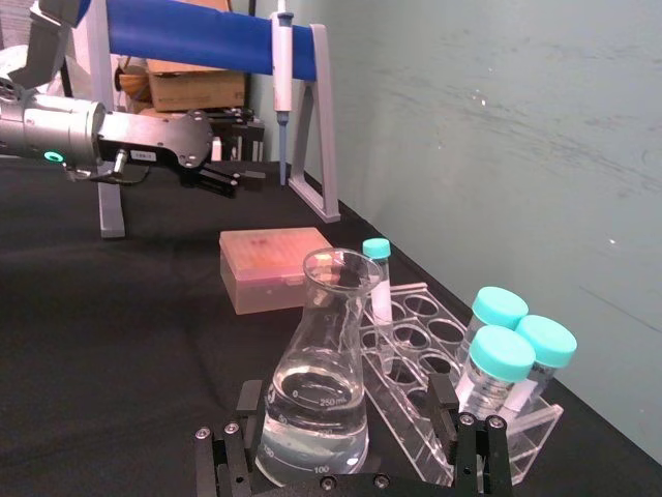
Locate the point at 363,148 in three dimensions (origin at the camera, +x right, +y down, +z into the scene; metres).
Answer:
(0.095, -0.278, 1.123)

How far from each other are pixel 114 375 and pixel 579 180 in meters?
0.664

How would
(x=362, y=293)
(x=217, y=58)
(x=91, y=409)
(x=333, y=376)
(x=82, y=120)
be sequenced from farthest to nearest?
(x=217, y=58), (x=82, y=120), (x=91, y=409), (x=333, y=376), (x=362, y=293)

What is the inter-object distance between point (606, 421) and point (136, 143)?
48.4cm

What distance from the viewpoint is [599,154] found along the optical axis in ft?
1.941

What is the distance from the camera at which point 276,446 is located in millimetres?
250

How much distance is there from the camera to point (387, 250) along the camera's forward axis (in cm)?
32.1

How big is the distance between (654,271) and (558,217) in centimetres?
15.4

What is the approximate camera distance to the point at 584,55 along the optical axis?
59.5 centimetres

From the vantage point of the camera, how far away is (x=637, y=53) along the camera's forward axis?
53.6 cm

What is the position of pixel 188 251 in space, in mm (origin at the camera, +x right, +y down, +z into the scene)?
(-172, 2, 498)

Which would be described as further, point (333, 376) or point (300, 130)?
point (300, 130)

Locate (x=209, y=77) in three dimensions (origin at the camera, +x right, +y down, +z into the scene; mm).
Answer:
(-539, -777, 1825)

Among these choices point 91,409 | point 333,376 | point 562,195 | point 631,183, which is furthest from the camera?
point 562,195

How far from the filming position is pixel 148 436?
279 mm

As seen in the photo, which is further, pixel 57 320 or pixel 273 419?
pixel 57 320

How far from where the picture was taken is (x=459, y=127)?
2.681 ft

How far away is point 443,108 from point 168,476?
0.815m

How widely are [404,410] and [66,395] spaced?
248mm

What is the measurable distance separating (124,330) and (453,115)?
72.6 cm

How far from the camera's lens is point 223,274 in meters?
0.445

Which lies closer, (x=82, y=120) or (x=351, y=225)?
(x=82, y=120)

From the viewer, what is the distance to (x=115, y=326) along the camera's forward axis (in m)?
0.365
